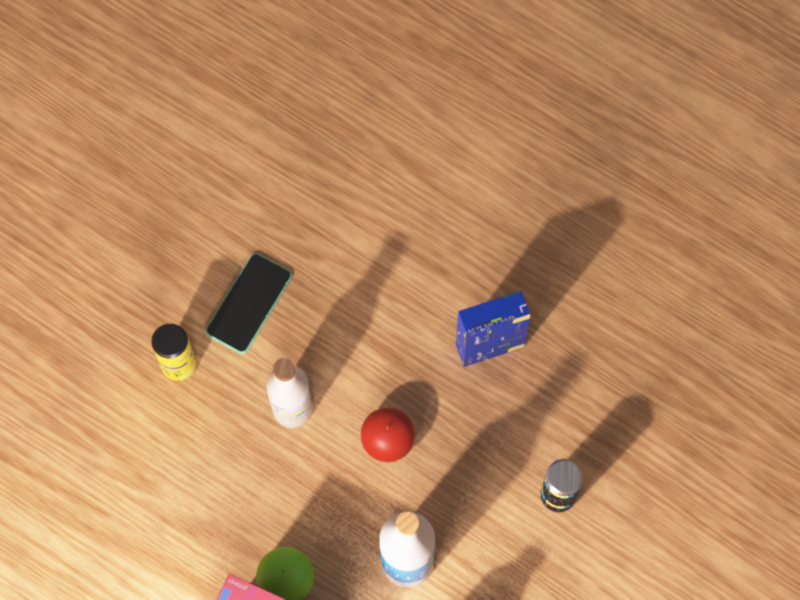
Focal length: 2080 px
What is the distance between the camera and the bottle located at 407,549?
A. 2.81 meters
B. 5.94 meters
A.
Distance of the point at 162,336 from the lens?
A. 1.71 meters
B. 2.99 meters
B.
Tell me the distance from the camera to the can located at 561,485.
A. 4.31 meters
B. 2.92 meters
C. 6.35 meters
B.
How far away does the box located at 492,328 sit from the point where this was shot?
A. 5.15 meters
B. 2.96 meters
B.
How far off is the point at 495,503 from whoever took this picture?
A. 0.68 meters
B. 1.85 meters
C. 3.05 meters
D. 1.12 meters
C.
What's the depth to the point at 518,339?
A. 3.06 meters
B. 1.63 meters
A.
